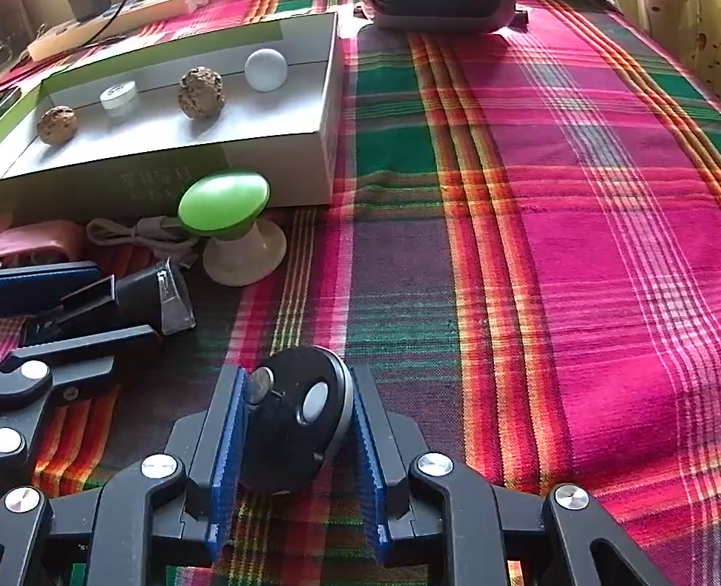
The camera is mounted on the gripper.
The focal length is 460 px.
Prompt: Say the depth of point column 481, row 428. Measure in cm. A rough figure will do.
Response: 12 centimetres.

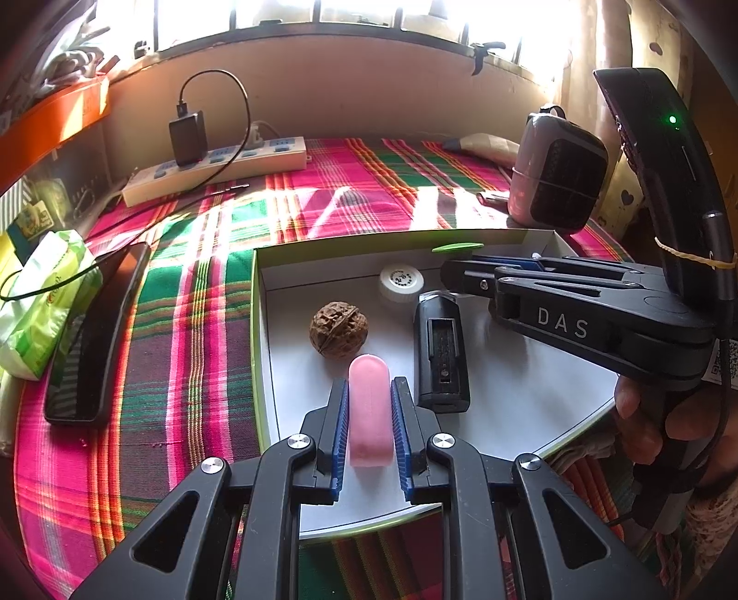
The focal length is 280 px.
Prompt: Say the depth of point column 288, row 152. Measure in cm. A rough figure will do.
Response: 29 centimetres.

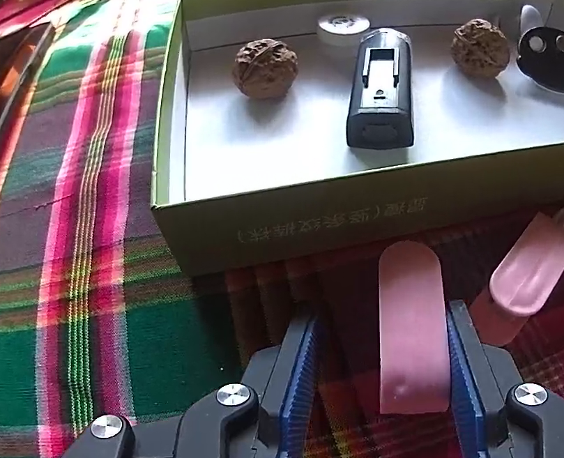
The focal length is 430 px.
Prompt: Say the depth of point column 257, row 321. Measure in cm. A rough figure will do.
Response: 13 centimetres.

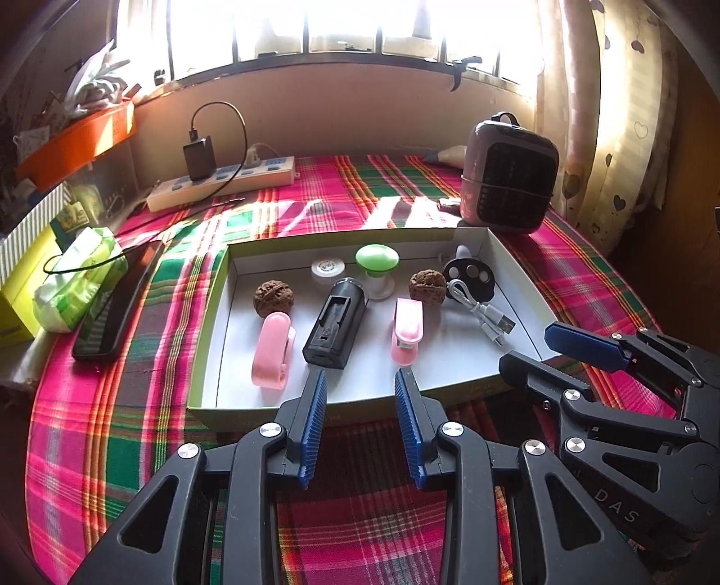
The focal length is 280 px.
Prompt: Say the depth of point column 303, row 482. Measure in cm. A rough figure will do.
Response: 7 centimetres.

